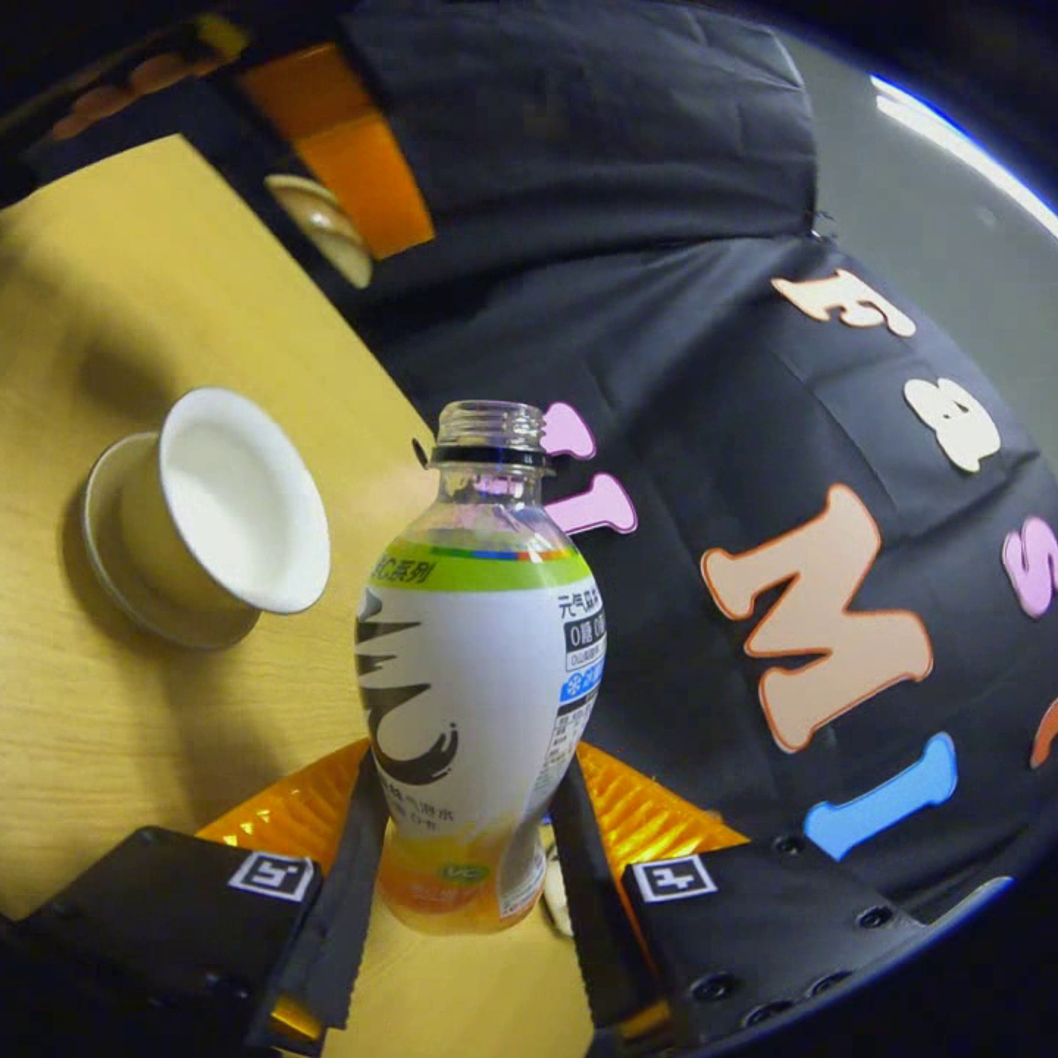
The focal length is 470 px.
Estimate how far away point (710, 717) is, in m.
0.533
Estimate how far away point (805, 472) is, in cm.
60.8
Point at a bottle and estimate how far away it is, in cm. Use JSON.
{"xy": [479, 614], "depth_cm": 8.1}
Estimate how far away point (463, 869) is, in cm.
9.1
